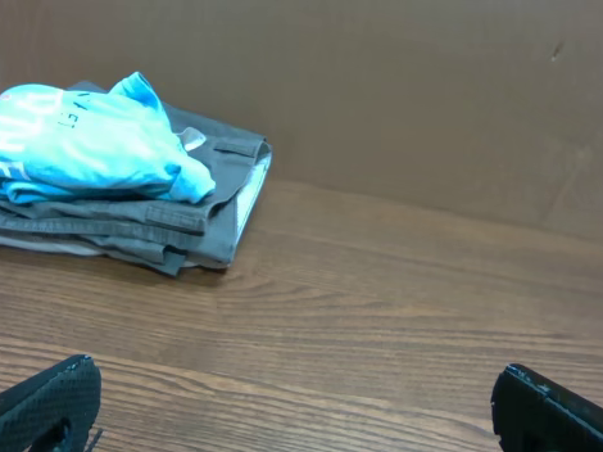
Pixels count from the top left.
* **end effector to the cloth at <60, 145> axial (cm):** 25.6
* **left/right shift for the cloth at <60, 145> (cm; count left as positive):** +19.2
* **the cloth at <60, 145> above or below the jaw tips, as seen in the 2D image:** above
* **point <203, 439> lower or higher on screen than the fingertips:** lower
